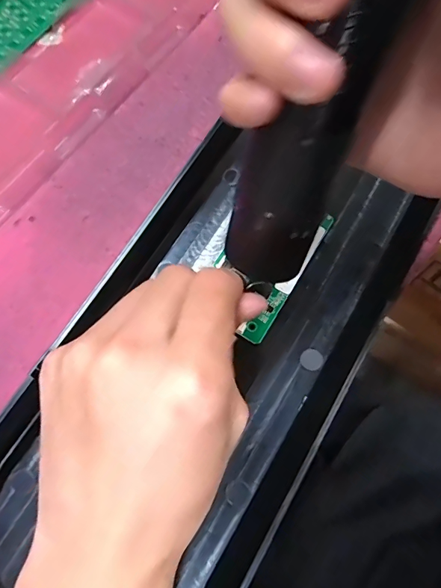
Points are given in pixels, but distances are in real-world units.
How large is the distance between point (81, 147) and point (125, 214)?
2.55 inches

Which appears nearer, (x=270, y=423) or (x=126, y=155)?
(x=270, y=423)

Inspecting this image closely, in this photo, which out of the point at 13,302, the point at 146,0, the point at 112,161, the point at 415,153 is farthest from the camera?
the point at 146,0

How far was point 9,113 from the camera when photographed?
30.6 cm

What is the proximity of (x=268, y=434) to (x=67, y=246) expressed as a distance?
17.0 cm

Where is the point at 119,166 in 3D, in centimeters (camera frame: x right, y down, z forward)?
(-7.1, -9.1, 29.5)

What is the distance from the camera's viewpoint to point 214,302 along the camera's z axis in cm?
15.1

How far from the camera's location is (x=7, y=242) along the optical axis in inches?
10.95

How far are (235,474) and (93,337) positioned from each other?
5.08 inches

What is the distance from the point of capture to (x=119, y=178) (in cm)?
29.2

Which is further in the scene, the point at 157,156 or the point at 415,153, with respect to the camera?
the point at 157,156

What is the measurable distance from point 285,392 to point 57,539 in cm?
13.7

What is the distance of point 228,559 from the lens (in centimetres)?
22.9

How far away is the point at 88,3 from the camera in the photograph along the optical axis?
33.6 centimetres

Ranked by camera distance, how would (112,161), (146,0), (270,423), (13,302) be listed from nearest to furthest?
(270,423), (13,302), (112,161), (146,0)

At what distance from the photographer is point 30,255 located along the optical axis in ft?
0.907

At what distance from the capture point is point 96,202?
28.6cm

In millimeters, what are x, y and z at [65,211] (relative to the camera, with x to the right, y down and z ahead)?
(-106, -56, 284)

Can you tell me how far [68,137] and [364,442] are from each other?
0.359 metres

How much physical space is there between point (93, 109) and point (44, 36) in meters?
0.090

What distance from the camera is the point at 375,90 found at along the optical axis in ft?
0.427

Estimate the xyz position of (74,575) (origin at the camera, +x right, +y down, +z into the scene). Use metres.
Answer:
(-0.047, 0.090, 0.142)

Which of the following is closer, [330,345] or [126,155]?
[330,345]
